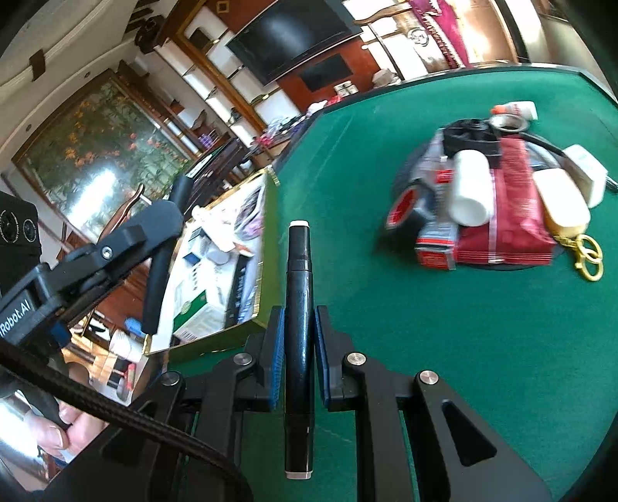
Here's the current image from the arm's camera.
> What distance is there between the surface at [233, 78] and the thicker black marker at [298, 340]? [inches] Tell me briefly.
116.7 inches
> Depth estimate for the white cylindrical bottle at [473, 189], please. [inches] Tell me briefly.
About 5.0 inches from the camera.
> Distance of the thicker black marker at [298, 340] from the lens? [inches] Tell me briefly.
Close to 3.9 inches.
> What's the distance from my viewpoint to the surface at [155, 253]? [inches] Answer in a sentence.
That's 3.2 inches.
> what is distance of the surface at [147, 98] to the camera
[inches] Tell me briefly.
Depth: 90.8 inches.
